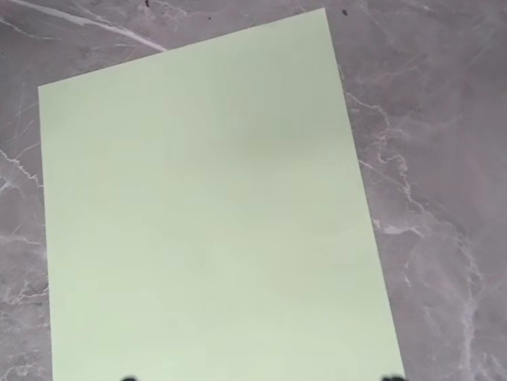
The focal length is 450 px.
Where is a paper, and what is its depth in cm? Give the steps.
Pixel: (216, 280)
Edge pixels: (49, 300), (383, 284)
Span in the image = √((383 - 49)² + (300 - 284)²) = 334 px
Actual span ≈ 20.8 cm
Distance from the camera = focal length × actual span / span in the image = 450 × 20.8 / 334 = 28.0 cm
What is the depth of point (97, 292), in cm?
28.8
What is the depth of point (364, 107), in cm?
27.8
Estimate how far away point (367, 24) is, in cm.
28.9
